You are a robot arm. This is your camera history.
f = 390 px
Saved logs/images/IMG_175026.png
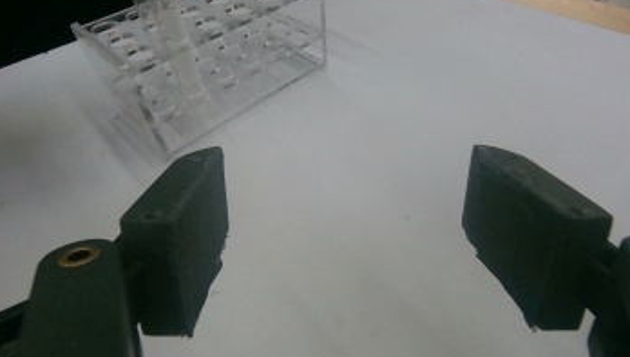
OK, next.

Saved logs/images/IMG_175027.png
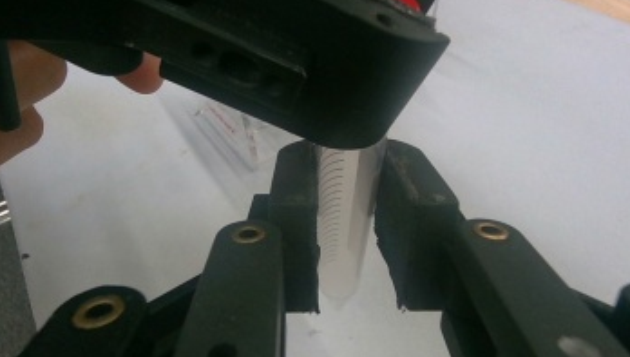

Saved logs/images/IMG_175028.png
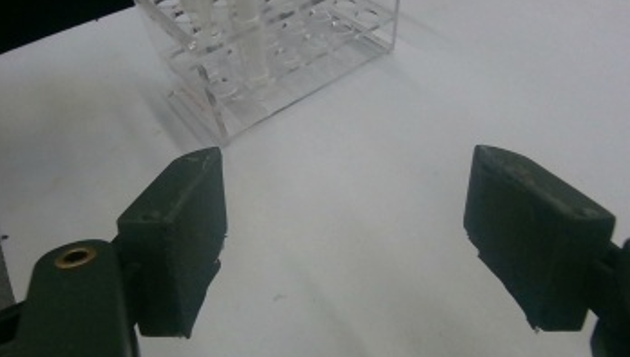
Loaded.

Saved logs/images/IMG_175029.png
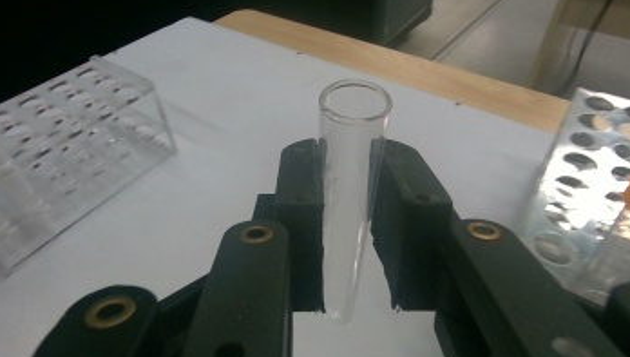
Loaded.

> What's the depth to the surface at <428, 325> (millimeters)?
I'd estimate 234 millimetres.
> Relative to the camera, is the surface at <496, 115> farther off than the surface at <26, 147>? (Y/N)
Y
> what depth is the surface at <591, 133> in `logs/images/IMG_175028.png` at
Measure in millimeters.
Depth: 241 millimetres.
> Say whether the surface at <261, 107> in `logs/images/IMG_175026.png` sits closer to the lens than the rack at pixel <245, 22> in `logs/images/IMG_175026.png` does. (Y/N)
N
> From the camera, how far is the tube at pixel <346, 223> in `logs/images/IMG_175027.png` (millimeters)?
It's roughly 96 millimetres from the lens.
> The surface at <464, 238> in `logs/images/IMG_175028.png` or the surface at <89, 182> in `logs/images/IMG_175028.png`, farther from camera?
That would be the surface at <89, 182> in `logs/images/IMG_175028.png`.
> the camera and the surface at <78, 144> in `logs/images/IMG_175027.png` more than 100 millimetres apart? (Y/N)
Y
